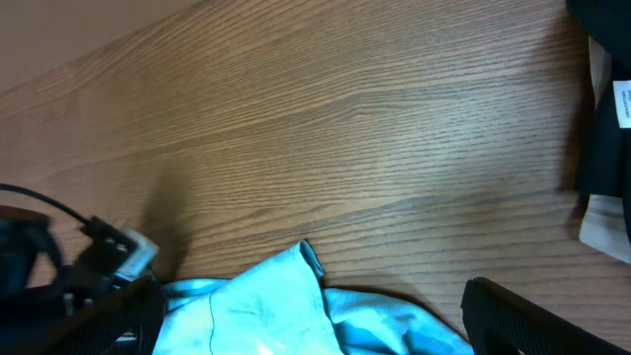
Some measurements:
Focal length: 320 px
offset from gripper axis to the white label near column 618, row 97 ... Right: 16cm / up: 4cm
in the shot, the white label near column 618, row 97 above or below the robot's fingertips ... Above
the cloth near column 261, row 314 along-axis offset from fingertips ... 17cm
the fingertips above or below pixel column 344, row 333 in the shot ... Above
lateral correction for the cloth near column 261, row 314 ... Left
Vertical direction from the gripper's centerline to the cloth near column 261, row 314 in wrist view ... Down
